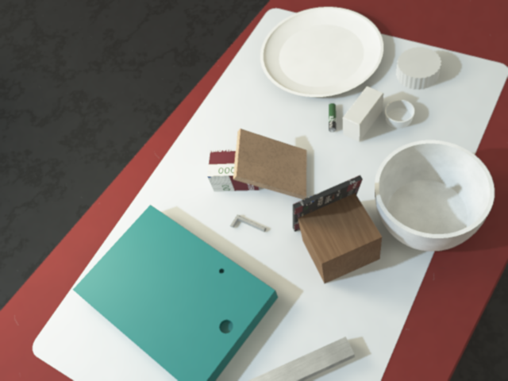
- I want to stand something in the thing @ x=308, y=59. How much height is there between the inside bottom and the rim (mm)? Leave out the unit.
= 10
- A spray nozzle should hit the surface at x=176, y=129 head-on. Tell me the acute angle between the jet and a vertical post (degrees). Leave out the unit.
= 0
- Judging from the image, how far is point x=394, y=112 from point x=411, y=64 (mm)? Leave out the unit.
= 74
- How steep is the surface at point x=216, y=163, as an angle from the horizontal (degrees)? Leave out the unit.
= 0
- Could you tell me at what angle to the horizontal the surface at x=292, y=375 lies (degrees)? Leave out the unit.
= 0
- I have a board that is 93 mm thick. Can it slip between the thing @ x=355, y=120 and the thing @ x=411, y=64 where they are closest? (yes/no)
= no
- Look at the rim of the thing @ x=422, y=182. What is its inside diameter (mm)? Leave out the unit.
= 119
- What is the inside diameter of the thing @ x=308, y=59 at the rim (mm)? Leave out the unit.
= 176
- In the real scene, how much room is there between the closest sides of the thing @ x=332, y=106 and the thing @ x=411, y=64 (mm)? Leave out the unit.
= 99
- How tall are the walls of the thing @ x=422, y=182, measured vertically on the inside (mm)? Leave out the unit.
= 62
